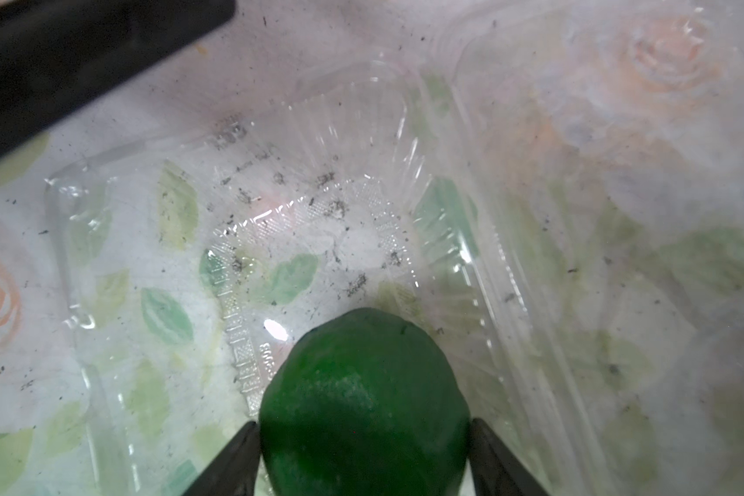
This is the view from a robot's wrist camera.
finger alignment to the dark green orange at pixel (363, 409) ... left: 0 mm, up: 18 mm
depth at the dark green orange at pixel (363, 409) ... 81 mm
